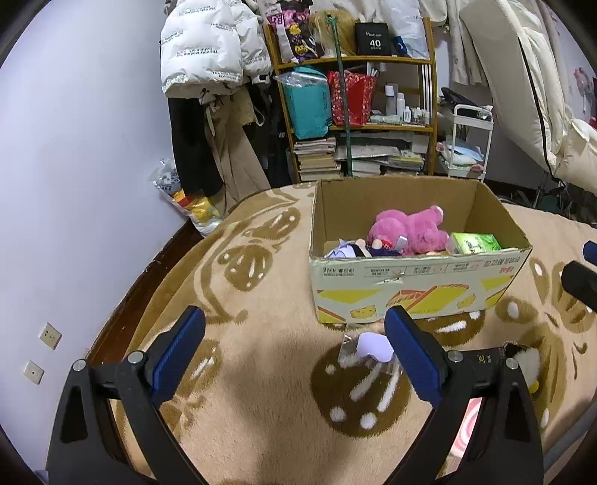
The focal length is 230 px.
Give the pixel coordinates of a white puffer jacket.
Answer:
[209,45]

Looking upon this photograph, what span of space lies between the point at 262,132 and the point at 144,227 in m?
0.744

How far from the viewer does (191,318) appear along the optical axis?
94 mm

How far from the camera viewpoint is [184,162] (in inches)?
34.11

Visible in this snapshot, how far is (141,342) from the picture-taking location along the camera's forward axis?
31.5 cm

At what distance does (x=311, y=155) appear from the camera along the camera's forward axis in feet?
3.354

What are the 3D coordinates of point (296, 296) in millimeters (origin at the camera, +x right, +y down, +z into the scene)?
(1, 69, 301)

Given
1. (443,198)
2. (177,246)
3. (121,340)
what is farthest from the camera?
(177,246)

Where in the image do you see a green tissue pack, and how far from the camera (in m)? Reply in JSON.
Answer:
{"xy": [474, 243], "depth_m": 0.204}

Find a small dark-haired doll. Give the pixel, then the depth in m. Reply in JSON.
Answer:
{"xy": [358, 248], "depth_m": 0.252}

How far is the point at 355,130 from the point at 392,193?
31.92 inches

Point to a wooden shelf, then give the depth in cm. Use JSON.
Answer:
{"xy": [391, 128], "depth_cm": 86.7}

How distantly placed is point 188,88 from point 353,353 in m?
0.814

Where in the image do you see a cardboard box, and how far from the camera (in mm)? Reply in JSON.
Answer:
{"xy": [418, 287], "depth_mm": 193}

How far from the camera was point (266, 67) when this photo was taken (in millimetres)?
727

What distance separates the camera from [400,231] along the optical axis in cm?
26.8

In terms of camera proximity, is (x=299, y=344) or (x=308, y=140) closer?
(x=299, y=344)

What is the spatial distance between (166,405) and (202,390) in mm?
60

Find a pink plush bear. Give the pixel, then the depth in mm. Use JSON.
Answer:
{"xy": [410, 230], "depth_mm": 267}

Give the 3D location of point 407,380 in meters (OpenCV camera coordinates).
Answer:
(0.120, 0.146, 0.193)

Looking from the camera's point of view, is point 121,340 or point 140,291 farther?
point 140,291

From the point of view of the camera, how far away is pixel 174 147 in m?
0.843

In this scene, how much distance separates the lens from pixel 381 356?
0.208m
